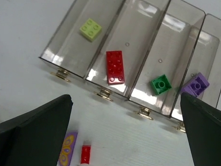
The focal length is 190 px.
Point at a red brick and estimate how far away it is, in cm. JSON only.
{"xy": [115, 66], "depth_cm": 36.5}
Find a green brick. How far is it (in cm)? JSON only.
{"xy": [160, 84], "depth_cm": 38.6}
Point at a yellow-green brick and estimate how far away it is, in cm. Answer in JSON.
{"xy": [90, 29], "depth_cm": 37.1}
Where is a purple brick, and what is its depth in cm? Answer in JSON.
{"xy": [194, 84], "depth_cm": 38.8}
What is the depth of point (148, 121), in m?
0.381
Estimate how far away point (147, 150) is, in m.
0.370
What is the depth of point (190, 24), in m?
0.435
